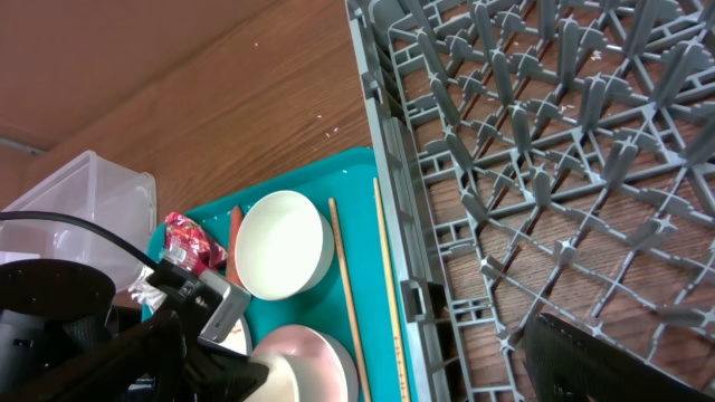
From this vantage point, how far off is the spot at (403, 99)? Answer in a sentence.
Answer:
The spot at (403, 99) is at a depth of 39.9 centimeters.
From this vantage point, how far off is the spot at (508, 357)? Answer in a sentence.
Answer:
The spot at (508, 357) is at a depth of 29.5 centimeters.
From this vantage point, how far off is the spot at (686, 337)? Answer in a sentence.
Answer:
The spot at (686, 337) is at a depth of 24.9 centimeters.
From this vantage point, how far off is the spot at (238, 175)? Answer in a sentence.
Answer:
The spot at (238, 175) is at a depth of 52.2 centimeters.
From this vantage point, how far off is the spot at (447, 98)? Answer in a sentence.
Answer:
The spot at (447, 98) is at a depth of 32.6 centimeters.
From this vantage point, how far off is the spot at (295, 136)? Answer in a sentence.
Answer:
The spot at (295, 136) is at a depth of 49.0 centimeters.
